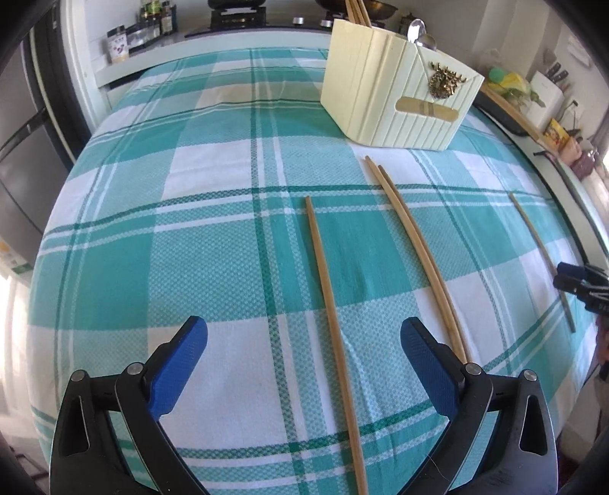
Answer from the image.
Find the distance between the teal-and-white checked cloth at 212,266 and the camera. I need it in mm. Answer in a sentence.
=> The depth of the teal-and-white checked cloth at 212,266 is 143 millimeters.
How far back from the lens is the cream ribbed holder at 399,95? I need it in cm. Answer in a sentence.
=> The depth of the cream ribbed holder at 399,95 is 17.1 centimeters.
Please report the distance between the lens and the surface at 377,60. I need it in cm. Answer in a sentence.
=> The range from the camera to the surface at 377,60 is 14.4 centimeters.
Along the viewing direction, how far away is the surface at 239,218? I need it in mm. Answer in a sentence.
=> Looking through the camera, the surface at 239,218 is about 163 millimeters away.
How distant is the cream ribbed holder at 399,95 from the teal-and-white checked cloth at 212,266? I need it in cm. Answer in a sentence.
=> The Euclidean distance from the teal-and-white checked cloth at 212,266 to the cream ribbed holder at 399,95 measures 21.6 centimeters.
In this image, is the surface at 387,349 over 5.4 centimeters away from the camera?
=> yes
